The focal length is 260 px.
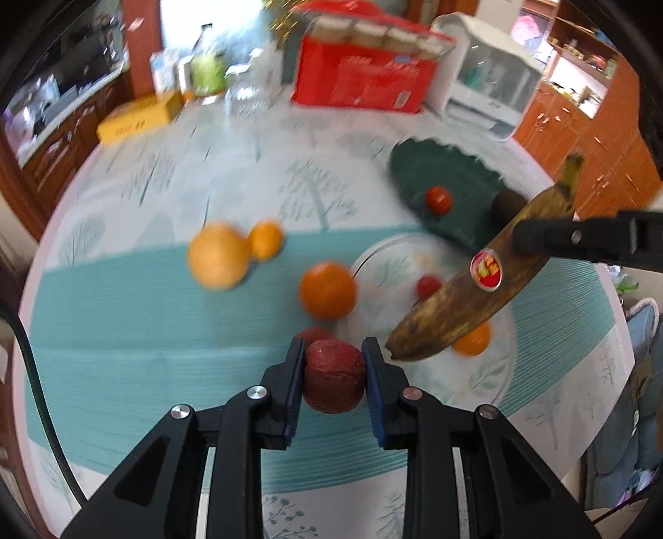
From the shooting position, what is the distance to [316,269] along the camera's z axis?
19.5 centimetres

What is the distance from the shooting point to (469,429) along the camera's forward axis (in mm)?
62

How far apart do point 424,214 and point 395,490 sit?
268mm

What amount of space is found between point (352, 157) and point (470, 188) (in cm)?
18.6

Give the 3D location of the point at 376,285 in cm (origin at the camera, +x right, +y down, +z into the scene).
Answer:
(4.3, 0.4, 23.4)

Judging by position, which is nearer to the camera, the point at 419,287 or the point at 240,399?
the point at 240,399

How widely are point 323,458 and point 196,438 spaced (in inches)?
5.20

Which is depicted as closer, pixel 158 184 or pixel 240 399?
pixel 240 399

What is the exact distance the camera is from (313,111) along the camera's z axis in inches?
15.87

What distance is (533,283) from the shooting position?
0.269 m

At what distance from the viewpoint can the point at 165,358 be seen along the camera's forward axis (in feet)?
0.568

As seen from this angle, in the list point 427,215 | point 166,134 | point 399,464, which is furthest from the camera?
point 166,134

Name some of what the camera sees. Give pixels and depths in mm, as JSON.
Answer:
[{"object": "teal tablecloth", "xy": [124, 324], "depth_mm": 178}, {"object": "dark red fruit", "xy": [334, 382], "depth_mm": 96}]

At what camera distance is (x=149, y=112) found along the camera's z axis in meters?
0.314

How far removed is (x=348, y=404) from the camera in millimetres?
99

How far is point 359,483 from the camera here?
0.485 feet

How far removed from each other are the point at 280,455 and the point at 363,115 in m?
0.530

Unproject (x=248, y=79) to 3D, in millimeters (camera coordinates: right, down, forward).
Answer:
(-164, -406, 375)
